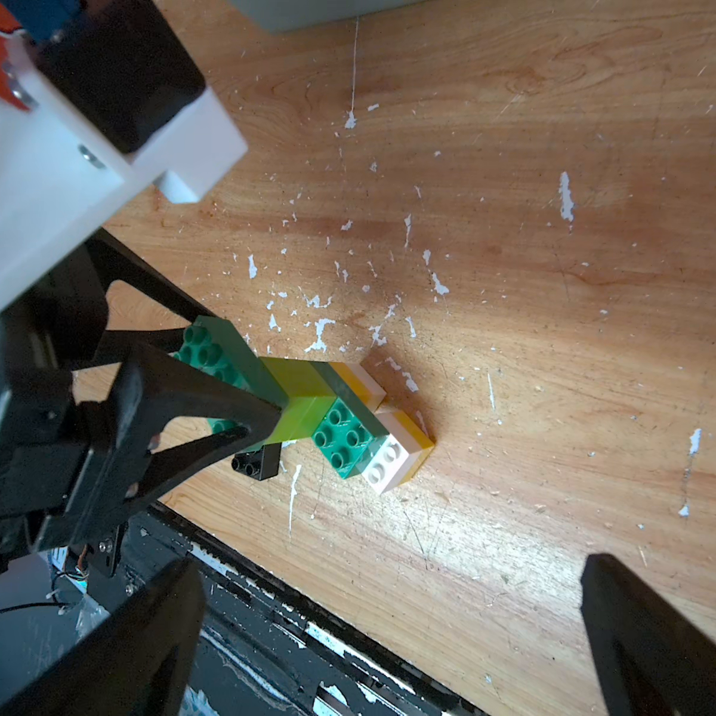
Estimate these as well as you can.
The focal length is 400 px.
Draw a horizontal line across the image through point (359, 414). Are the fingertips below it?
Yes.
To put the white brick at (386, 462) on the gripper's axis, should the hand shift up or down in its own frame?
Down.
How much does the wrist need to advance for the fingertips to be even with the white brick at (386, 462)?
Approx. 12.1 cm.
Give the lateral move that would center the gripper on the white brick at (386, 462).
Left: 0.4 cm.
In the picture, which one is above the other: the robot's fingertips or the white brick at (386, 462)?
The white brick at (386, 462).
